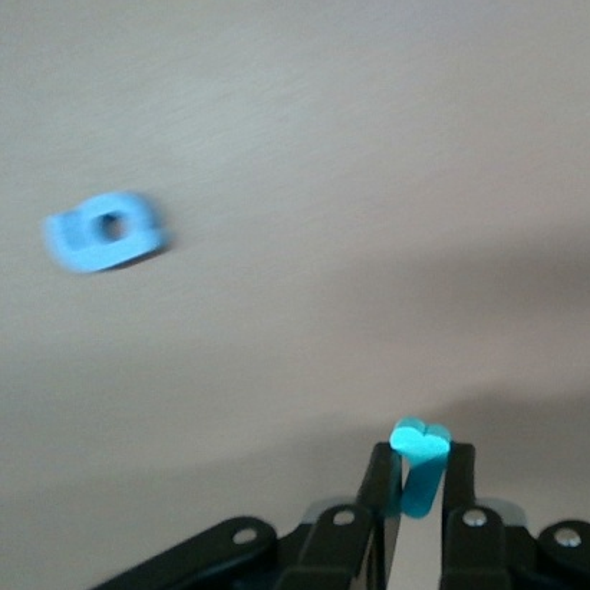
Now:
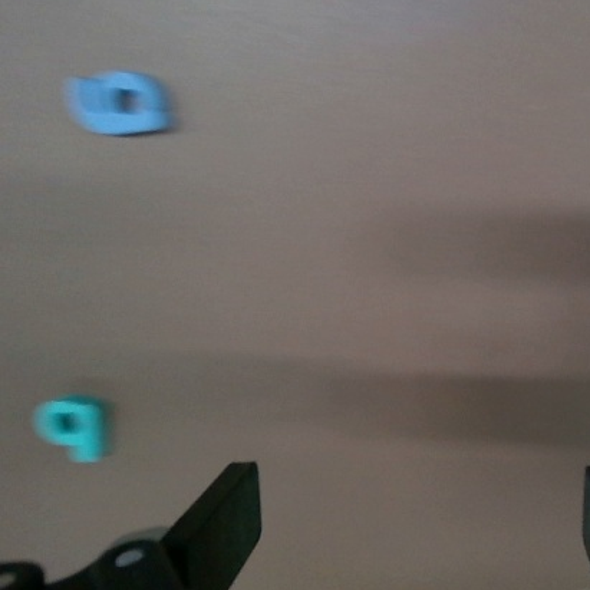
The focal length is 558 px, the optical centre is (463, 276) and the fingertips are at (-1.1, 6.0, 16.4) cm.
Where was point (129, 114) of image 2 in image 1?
[118, 241]
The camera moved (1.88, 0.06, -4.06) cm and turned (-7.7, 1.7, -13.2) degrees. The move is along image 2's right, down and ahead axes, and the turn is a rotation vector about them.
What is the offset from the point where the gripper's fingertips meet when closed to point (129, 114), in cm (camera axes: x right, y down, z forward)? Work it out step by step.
Same point in image 1: (118, 241)
Lens distortion: small
With the camera's turn undone = (118, 241) rotated by (7.7, -1.7, 13.2) degrees = (112, 80)
Disparity in y = 80 - 114 = -34 px
Pixels from centre = 80 - 276 = -196 px
Depth = (focal length * move down - pixels from centre * move ahead) / disparity = (558 * 0.06 - (-196) * (-4.06)) / (-34) = (33.48 - 795.76) / (-34) = -762.28 / (-34) = 22.4 cm
Right of the camera ~ -13.6 cm
Down from the camera ~ -6.6 cm
From the fingertips = (right, down, depth) - fingertips = (-13.6, -6.6, 22.4) - (-1.1, 6.0, 16.4) = (-12.5, -12.6, 6.0) cm
Between the fingers? no
